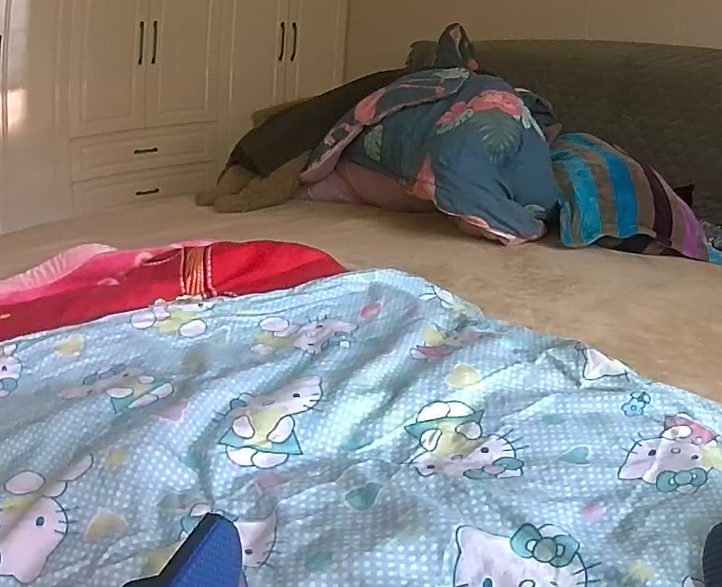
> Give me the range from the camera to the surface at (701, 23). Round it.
157 cm
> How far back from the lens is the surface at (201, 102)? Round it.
276 cm
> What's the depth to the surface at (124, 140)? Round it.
257 cm
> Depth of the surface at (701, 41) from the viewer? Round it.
158 cm
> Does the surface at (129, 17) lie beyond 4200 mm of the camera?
No
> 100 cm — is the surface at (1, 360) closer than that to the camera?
Yes
